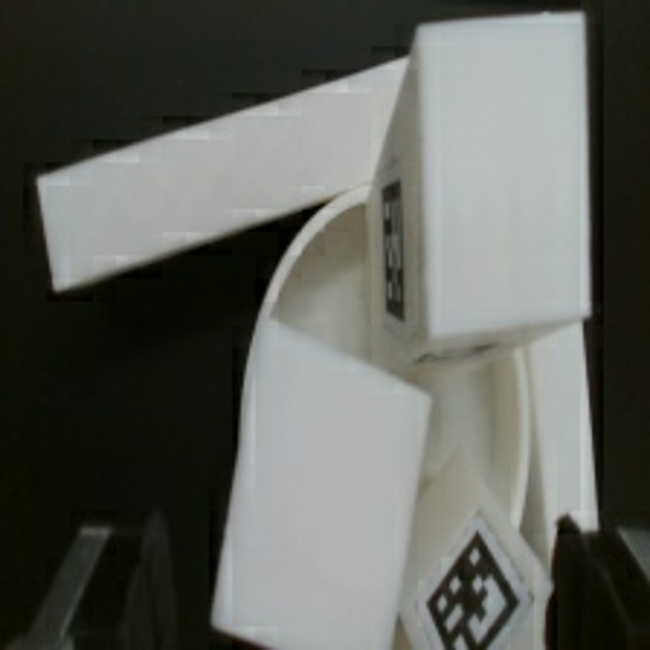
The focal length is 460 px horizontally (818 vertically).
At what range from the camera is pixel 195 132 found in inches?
5.65

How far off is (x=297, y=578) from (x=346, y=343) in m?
0.094

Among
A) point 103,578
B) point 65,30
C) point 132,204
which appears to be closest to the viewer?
point 103,578

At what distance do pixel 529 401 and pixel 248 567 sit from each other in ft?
0.389

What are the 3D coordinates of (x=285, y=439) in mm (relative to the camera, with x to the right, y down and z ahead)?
(-8, 13, 87)

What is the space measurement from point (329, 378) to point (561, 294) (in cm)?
4.9

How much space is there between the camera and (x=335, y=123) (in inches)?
5.88

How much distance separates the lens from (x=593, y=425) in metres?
0.199

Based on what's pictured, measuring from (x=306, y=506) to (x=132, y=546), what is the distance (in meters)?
0.031

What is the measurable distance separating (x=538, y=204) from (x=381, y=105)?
6.9 centimetres

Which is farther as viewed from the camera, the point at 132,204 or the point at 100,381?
the point at 100,381

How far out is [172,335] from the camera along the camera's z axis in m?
0.175

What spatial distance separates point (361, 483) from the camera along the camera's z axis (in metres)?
0.089

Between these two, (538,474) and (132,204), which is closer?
(132,204)

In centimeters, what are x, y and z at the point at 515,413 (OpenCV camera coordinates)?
(6.9, 2.0, 17.1)

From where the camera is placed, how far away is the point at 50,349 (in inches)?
6.70

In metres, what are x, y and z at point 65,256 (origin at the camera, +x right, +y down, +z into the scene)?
(-0.081, -0.011, 0.141)

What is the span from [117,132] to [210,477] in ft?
0.265

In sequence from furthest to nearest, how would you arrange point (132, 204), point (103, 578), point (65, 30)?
point (65, 30), point (132, 204), point (103, 578)

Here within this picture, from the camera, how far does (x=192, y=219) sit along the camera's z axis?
145mm

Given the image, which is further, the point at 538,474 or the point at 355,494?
the point at 538,474

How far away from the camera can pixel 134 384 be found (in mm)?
175

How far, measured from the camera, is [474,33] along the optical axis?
0.090m
